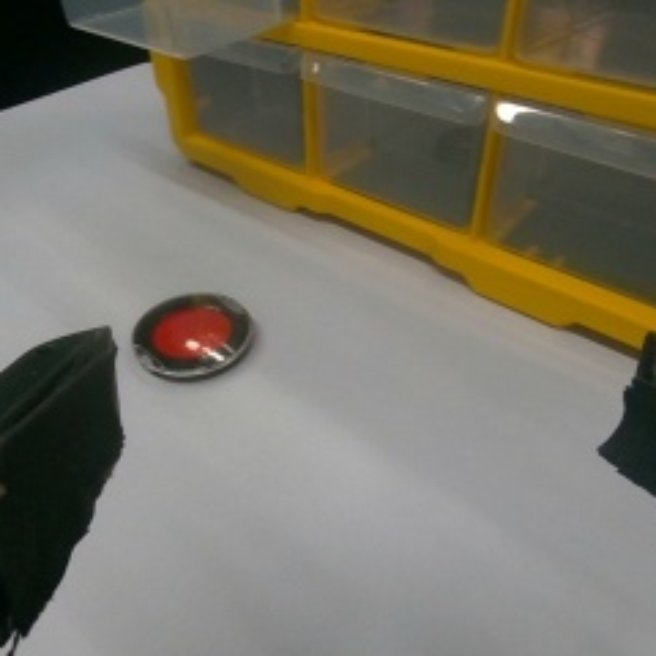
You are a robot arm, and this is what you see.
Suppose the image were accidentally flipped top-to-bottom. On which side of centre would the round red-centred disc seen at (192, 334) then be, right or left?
left

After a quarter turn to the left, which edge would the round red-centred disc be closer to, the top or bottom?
bottom

